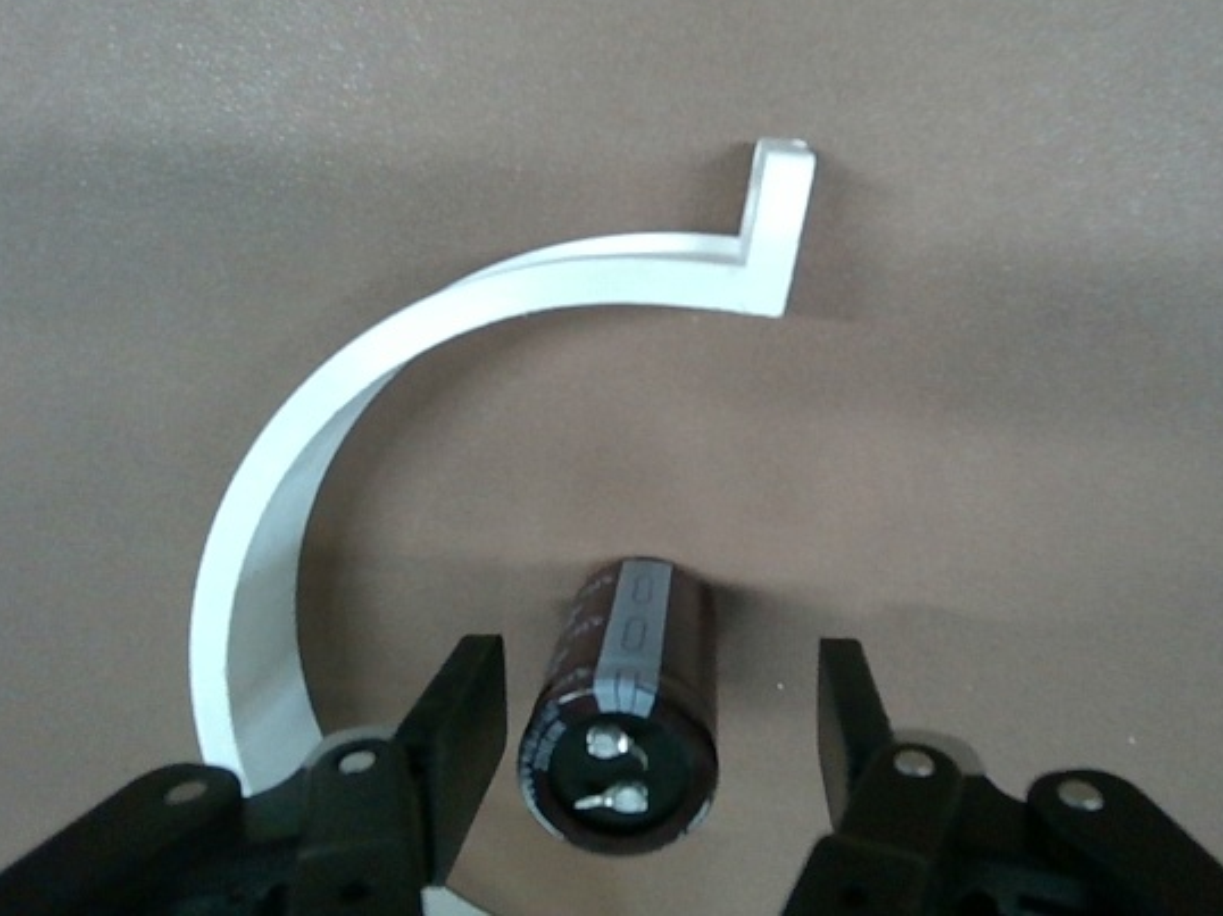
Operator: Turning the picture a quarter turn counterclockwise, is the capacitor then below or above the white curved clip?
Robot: above
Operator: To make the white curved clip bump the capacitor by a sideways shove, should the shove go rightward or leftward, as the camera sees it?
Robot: rightward
